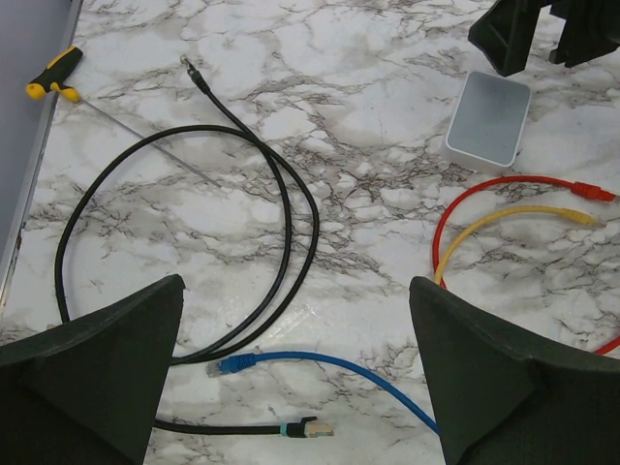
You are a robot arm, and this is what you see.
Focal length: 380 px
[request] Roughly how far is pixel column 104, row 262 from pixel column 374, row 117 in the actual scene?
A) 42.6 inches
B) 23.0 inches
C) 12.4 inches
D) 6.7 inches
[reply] C
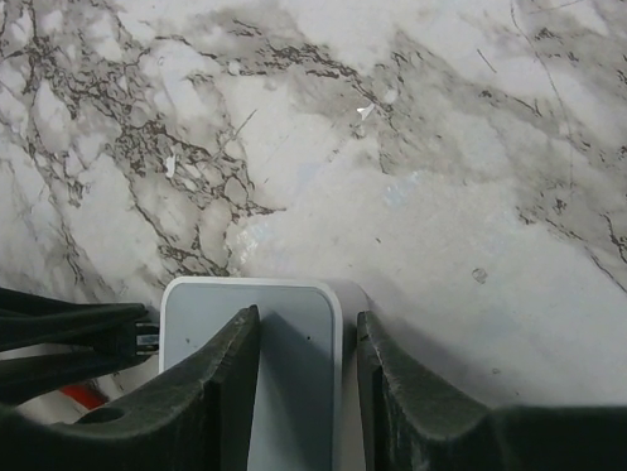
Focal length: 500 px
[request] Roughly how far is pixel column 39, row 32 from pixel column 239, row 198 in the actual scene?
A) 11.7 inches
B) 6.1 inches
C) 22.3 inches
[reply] B
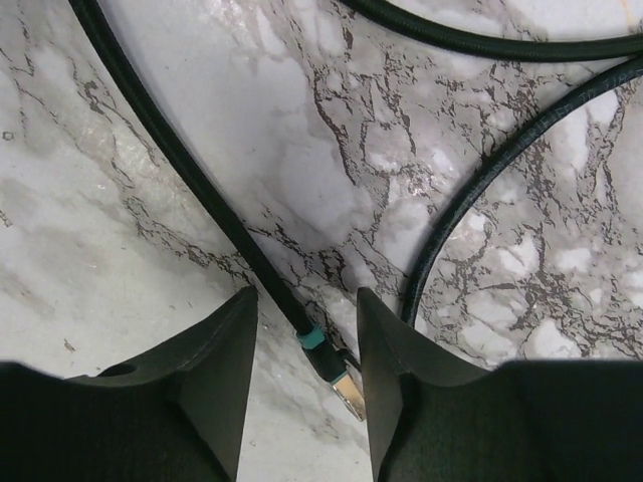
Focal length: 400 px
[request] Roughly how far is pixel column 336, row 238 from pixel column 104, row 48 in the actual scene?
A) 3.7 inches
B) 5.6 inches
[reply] A
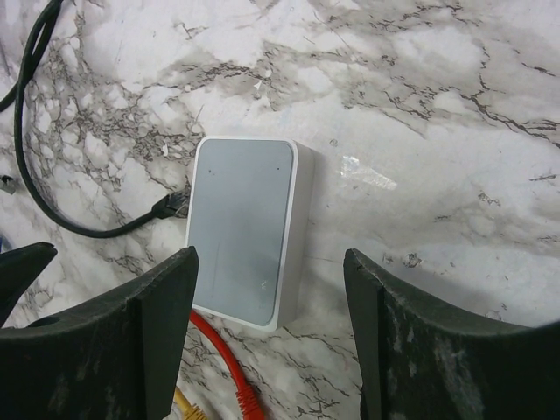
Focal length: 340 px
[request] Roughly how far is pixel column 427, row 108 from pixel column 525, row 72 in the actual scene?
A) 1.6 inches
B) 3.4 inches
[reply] A
